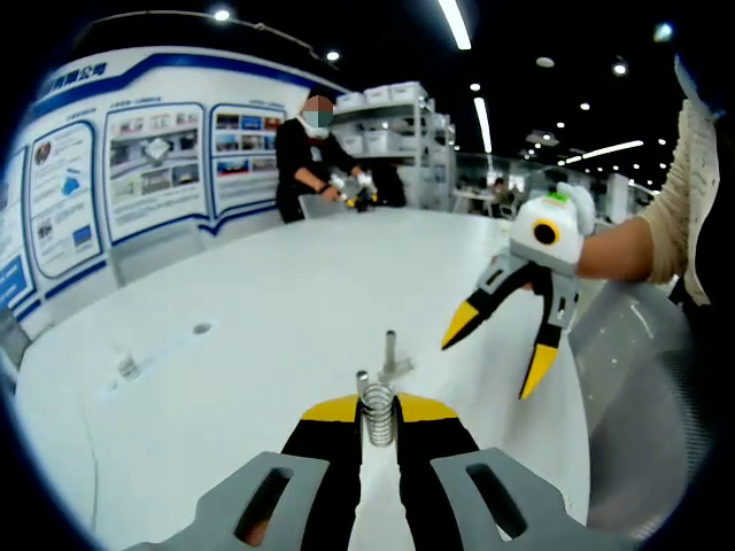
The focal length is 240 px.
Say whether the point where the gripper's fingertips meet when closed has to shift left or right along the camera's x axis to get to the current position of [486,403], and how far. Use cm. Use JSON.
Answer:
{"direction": "right", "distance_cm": 12.7}

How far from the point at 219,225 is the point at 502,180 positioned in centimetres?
540.3

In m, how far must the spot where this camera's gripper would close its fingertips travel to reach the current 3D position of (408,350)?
0.221

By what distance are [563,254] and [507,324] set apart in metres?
0.232

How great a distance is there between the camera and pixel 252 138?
6.147 feet

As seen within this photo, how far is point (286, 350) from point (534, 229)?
0.338 meters

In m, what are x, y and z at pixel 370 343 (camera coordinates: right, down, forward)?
(-0.002, 0.091, 0.344)

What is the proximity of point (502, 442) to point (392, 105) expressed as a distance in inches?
101.11

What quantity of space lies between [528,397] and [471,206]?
17.614 ft

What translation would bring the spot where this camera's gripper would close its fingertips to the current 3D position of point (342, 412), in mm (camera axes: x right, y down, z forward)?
(-15, -6, -29)

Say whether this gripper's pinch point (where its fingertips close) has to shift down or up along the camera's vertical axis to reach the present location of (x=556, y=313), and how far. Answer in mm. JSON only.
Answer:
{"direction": "up", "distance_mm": 29}

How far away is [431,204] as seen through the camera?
2.727 meters

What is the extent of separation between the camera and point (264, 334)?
35.8cm

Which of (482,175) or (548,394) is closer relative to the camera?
(548,394)

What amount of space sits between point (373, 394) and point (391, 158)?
8.437ft

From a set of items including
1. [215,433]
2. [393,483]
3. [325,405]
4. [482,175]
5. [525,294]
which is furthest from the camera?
[482,175]

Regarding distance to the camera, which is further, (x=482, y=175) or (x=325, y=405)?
(x=482, y=175)

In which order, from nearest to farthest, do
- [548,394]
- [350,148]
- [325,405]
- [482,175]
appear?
[325,405], [548,394], [350,148], [482,175]

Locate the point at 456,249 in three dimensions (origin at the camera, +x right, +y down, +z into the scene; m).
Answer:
(0.281, -0.104, 0.770)

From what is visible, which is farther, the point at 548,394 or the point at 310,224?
the point at 310,224

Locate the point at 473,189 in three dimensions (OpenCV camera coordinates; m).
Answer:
(2.356, -2.103, 5.003)

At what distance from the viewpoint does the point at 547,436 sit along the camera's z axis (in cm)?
16.9

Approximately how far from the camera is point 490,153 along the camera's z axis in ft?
15.407

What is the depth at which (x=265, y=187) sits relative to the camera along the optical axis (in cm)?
220.6

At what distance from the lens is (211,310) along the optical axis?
41.9cm

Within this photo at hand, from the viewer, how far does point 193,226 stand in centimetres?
79.7

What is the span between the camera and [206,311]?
0.413 meters
